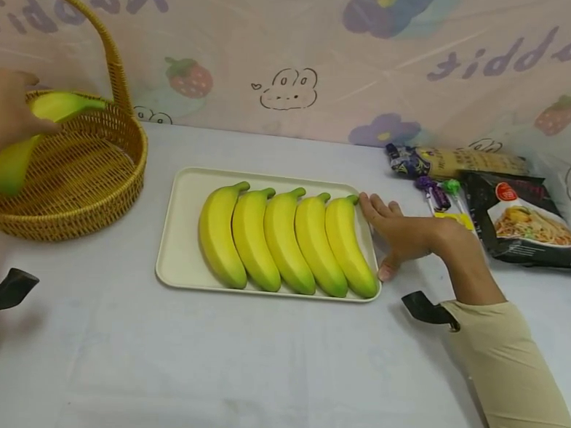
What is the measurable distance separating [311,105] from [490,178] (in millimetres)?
320

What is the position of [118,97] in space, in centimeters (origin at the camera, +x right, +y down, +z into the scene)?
(-23.7, -18.5, 45.3)

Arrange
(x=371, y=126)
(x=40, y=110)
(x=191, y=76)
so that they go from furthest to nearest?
(x=371, y=126) > (x=191, y=76) > (x=40, y=110)

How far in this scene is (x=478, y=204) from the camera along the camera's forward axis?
609mm

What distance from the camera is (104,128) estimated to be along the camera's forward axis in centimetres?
51.5

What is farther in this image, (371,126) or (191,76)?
(371,126)

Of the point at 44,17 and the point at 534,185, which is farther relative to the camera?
the point at 534,185

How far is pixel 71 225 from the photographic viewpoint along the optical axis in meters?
0.379

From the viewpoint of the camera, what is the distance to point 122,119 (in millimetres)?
481

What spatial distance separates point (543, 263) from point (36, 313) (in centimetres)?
69.5

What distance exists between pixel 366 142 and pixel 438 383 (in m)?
0.427

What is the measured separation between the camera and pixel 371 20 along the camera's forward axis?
0.446m

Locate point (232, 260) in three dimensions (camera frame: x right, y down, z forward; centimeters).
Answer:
(-6.7, 6.5, 42.5)

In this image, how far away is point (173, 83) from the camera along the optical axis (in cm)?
50.2

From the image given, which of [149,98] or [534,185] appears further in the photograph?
[534,185]

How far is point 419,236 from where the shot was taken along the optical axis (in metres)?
0.422

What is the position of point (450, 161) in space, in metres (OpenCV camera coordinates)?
(0.283, -0.102, 0.635)

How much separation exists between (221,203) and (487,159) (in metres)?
0.492

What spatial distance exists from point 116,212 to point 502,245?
1.821 ft

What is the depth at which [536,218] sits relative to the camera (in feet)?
1.868

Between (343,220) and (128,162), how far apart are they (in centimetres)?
34.2

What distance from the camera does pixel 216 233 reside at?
435mm

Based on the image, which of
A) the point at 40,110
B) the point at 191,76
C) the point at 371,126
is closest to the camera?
the point at 40,110
